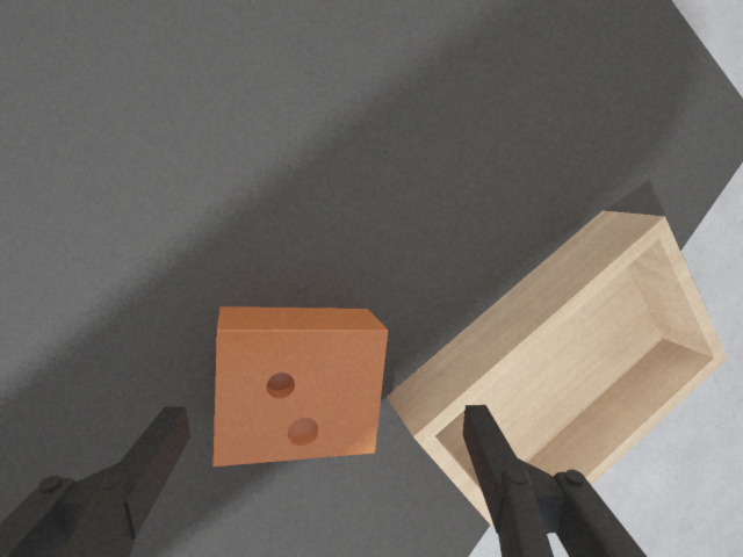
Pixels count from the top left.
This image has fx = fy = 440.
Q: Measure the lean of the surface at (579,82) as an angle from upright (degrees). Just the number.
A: 90
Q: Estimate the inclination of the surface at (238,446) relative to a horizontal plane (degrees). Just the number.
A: 0
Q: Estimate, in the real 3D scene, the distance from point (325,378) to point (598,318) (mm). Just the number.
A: 181
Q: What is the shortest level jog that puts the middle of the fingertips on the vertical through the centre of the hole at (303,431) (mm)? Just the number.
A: 35
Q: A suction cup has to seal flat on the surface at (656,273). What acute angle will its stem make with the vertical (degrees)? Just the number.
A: 90
